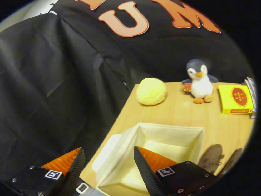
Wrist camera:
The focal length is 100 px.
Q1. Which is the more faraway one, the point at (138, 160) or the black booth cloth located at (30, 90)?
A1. The black booth cloth located at (30, 90) is the more distant one.

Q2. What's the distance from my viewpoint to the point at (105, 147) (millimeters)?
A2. The camera is 507 millimetres from the point at (105, 147).

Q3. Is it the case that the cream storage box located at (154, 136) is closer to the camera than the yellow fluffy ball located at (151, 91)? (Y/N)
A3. Y.

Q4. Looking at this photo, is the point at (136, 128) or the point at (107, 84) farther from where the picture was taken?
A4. The point at (107, 84) is farther.

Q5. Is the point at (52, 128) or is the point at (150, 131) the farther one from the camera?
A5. The point at (52, 128) is further.

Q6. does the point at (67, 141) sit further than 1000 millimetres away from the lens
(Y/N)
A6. N.

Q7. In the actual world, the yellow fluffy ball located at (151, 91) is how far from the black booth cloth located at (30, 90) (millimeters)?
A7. They're about 722 millimetres apart.

